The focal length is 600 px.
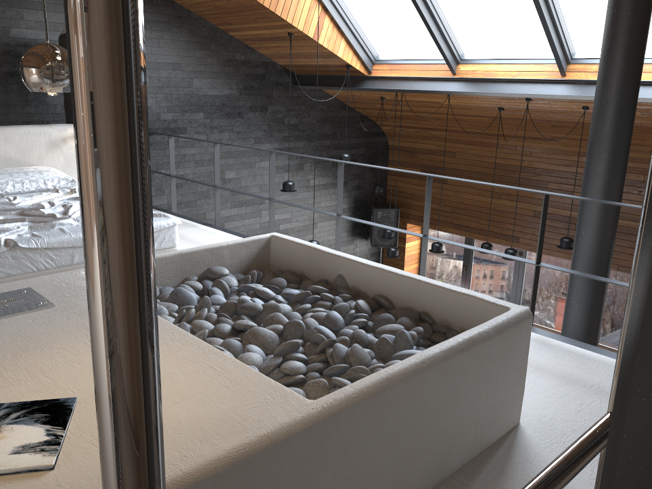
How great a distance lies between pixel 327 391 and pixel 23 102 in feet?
18.6

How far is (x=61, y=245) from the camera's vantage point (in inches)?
139

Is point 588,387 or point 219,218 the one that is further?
point 219,218

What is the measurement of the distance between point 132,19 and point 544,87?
661 cm

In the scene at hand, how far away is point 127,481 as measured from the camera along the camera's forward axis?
0.71 ft

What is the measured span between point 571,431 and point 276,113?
673cm

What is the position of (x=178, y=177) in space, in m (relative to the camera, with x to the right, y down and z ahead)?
(-1.73, -0.79, 7.06)

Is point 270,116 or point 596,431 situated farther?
point 270,116

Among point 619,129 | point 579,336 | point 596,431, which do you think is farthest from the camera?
point 579,336

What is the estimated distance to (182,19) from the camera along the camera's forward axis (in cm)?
734

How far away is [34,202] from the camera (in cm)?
442

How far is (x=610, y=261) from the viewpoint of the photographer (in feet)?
14.5

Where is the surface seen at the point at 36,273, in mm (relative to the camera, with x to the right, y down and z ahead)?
(-1667, 168, 3471)

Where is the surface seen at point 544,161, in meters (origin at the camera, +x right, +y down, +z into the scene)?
(3.12, -1.18, 8.55)

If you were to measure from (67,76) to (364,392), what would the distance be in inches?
50.4

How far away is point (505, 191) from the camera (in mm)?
9081

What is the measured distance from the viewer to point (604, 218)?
431 centimetres

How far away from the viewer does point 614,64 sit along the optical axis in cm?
407

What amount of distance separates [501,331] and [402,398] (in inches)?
26.1

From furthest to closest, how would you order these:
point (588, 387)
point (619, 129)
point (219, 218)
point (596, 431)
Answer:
point (219, 218)
point (619, 129)
point (588, 387)
point (596, 431)

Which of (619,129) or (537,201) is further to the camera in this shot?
(537,201)

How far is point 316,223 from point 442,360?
7.51 m

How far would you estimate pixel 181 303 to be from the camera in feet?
10.5
